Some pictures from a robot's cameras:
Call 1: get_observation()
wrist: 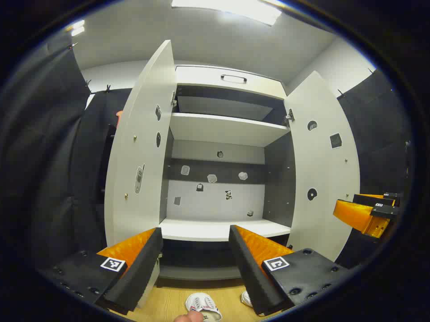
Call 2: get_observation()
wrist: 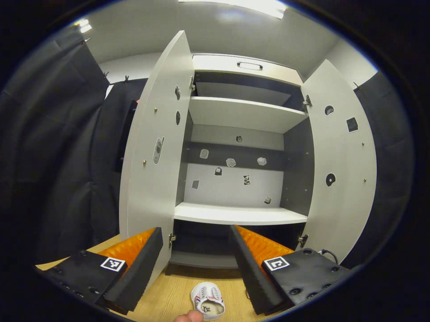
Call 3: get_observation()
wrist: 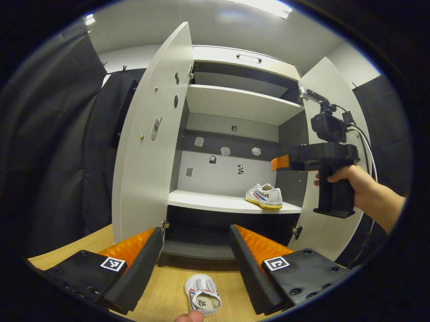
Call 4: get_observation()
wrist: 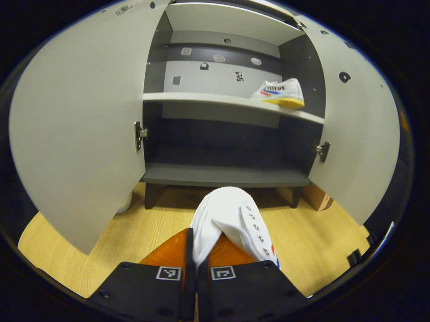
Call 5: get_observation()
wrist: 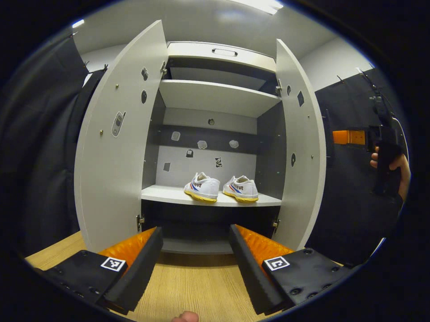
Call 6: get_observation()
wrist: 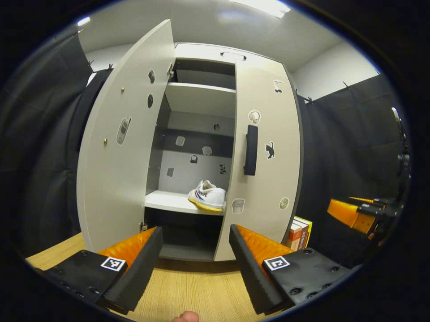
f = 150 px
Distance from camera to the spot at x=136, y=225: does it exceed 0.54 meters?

No

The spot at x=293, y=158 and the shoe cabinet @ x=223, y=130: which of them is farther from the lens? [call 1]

shoe cabinet @ x=223, y=130

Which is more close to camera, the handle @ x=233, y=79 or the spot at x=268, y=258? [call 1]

spot at x=268, y=258

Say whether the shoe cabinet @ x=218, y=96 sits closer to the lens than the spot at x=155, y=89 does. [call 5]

No

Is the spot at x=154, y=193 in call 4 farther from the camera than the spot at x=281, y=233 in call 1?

No

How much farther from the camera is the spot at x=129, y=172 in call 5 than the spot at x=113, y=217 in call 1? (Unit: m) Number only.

0.158

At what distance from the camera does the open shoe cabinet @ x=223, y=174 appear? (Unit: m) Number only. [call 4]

0.343

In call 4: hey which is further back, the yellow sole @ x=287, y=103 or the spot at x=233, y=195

yellow sole @ x=287, y=103

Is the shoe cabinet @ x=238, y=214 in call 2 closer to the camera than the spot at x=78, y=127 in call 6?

Yes

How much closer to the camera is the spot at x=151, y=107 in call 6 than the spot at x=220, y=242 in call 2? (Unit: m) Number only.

0.230

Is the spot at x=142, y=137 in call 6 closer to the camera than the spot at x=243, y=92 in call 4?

Yes

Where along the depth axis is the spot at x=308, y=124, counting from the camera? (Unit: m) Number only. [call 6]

0.834

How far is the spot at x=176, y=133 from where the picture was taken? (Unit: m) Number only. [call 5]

0.671

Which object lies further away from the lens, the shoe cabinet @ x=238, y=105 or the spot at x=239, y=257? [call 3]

shoe cabinet @ x=238, y=105

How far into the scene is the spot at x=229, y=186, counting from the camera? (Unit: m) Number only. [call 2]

0.690

